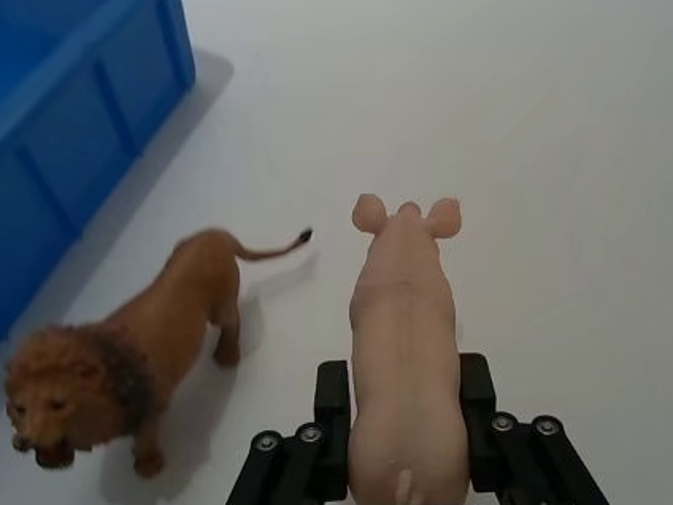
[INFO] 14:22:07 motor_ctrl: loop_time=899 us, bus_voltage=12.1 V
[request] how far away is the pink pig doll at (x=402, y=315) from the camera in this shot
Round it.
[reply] Roughly 16 cm from the viewpoint.
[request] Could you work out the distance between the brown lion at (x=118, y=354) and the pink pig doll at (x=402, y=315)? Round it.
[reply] Approximately 7 cm.
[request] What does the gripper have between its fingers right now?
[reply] The gripper has a pink toy pig between its fingers.
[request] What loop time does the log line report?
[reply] The log line reports a loop time of 899 us.
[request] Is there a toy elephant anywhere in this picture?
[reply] No, there is no toy elephant in the picture.
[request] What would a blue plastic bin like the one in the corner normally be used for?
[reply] It is normally used for storing or carrying small items.
